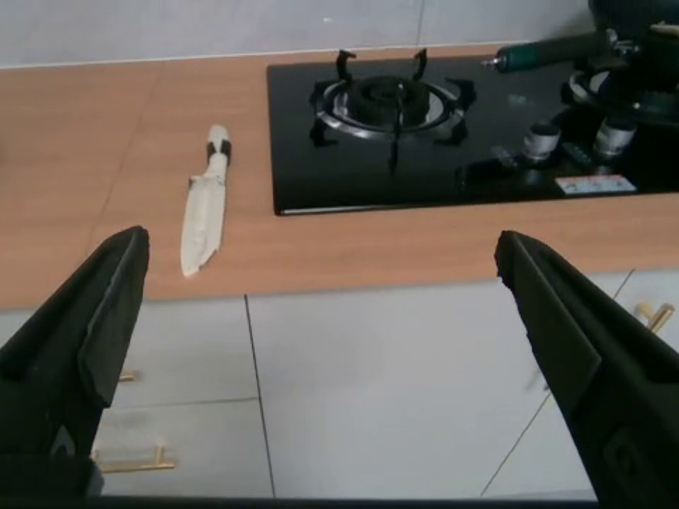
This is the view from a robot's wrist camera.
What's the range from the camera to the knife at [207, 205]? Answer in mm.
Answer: roughly 480 mm
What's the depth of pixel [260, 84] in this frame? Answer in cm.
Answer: roughly 72.2 cm
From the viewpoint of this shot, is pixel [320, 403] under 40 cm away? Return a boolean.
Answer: false
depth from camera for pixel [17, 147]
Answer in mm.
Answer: roughly 579 mm
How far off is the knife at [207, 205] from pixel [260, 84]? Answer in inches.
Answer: roughly 12.8 in
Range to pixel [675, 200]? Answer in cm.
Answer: roughly 55.0 cm
